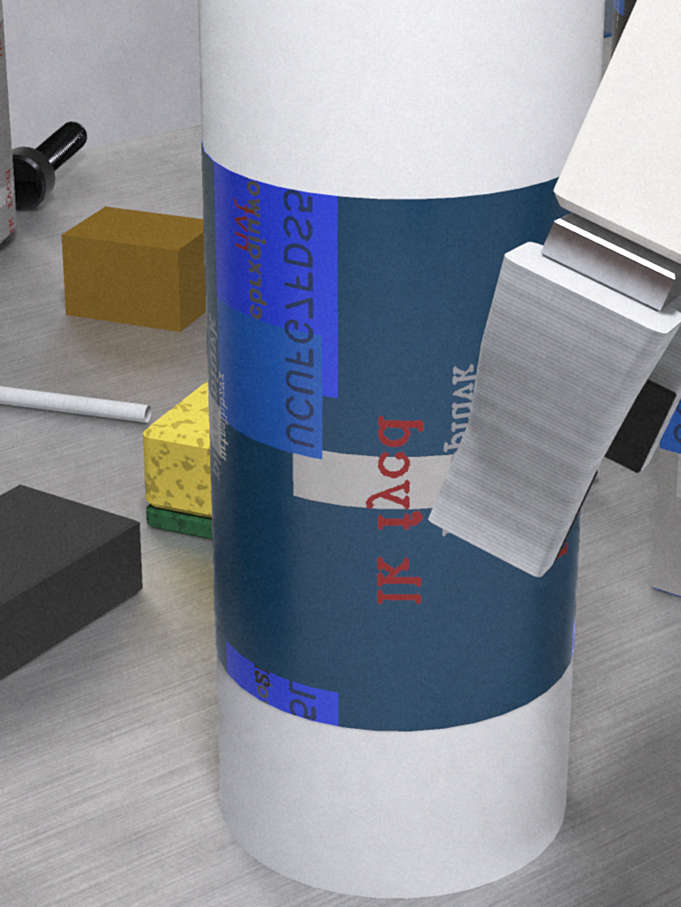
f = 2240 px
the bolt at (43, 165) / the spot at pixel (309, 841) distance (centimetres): 45.3
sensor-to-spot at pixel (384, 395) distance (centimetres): 41.2
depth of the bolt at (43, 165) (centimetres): 85.5
